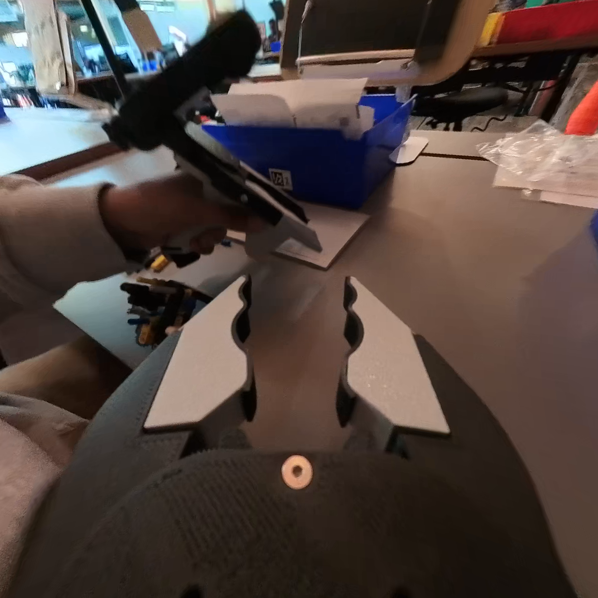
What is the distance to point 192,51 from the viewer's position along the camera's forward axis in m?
0.16

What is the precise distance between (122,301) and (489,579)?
0.33 meters

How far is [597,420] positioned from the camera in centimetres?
15.7

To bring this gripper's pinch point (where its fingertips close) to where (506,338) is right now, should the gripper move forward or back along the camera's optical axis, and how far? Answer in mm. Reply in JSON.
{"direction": "forward", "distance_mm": 51}

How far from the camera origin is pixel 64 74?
2.981 ft

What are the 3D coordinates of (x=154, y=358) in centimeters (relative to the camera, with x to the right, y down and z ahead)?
(-4.6, 1.9, 8.0)

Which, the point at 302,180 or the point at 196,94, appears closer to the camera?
the point at 196,94

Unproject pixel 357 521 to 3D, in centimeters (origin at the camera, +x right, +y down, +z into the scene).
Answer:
(1.0, 3.9, 4.4)

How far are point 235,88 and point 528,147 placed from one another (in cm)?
48.5

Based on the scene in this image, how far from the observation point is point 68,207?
7.60 inches

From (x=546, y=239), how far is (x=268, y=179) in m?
0.38

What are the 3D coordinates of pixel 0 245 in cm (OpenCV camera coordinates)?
(-22.0, -4.0, 18.5)

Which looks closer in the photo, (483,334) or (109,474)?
(109,474)

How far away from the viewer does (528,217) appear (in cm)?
31.5

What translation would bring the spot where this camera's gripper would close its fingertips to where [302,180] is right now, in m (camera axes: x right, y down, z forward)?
(0.005, -0.166, 0.230)

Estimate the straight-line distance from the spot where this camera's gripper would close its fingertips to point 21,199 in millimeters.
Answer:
220

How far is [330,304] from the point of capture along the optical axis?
0.814ft

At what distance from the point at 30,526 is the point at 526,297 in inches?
15.21

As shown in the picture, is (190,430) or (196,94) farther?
(196,94)

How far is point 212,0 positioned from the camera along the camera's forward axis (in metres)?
4.32

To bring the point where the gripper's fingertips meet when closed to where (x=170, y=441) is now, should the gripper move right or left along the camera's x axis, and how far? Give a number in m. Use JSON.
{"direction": "left", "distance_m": 0.030}

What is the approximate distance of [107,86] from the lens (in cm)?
329.3

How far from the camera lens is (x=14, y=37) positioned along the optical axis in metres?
3.50

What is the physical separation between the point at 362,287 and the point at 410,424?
6.8 cm

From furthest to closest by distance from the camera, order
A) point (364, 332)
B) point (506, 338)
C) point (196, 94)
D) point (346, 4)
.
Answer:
point (346, 4)
point (506, 338)
point (196, 94)
point (364, 332)

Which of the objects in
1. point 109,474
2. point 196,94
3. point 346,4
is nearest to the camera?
point 109,474

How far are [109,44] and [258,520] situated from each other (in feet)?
6.57
